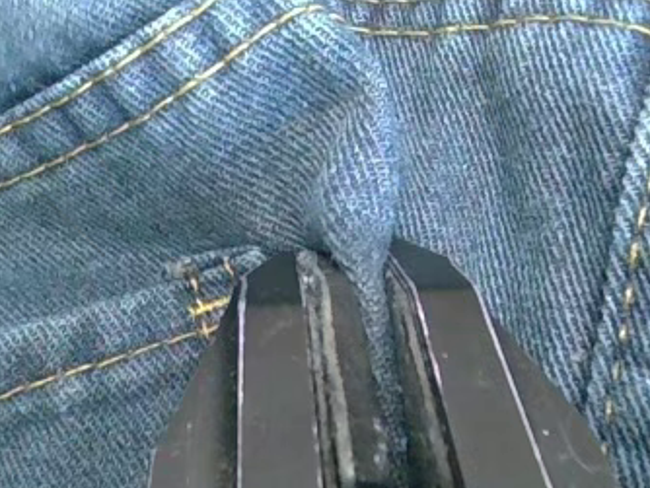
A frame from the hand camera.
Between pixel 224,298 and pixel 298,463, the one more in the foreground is pixel 298,463.
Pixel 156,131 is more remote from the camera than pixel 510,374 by 2.9 centimetres.
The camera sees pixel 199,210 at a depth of 10.0 centimetres.
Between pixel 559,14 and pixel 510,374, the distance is 5.1 centimetres.
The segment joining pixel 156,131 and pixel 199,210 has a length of 1.2 centimetres.
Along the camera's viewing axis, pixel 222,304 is 10.0 centimetres out.
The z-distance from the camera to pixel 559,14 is 9.7 centimetres.
